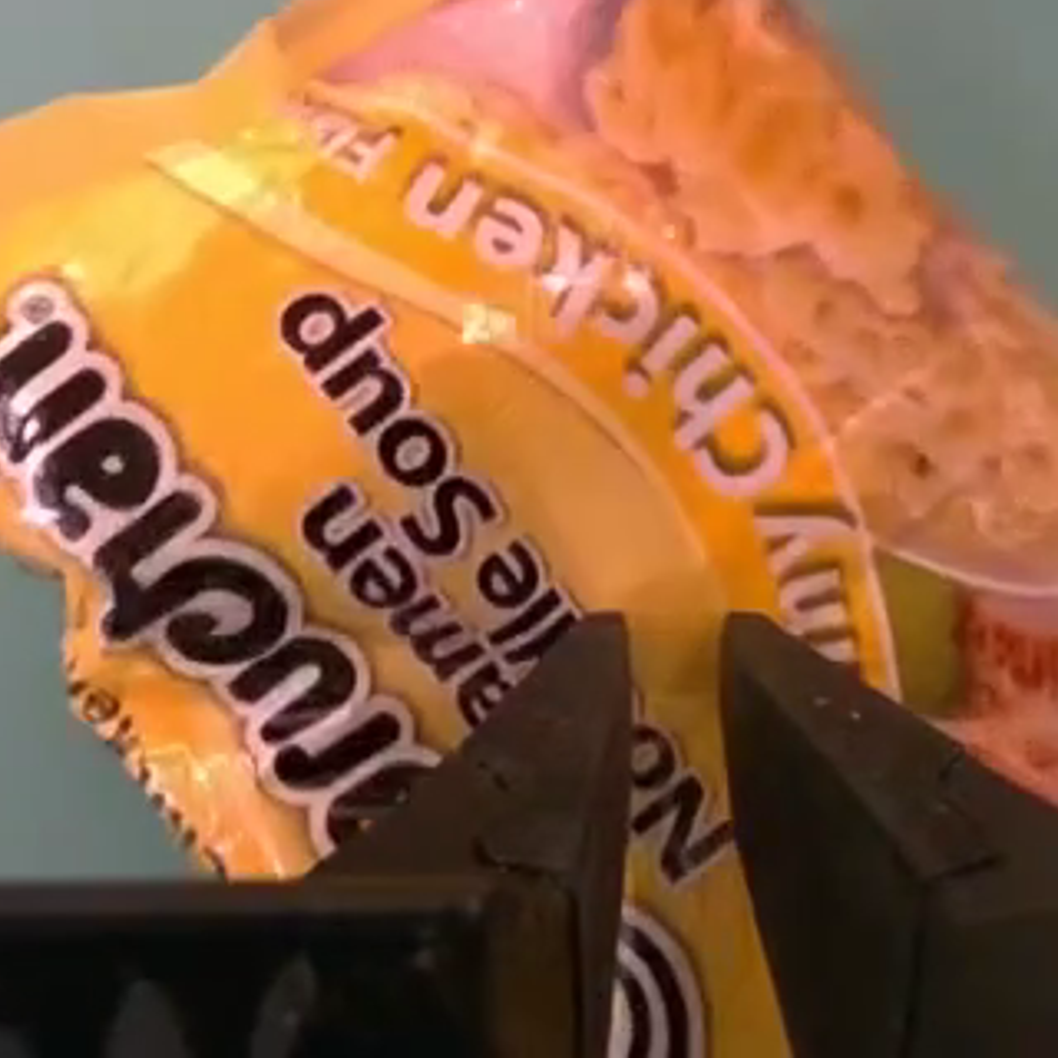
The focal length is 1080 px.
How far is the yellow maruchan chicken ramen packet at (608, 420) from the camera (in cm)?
10.7
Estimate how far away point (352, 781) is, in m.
0.098
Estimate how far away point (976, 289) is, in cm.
11.2
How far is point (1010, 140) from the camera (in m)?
0.166
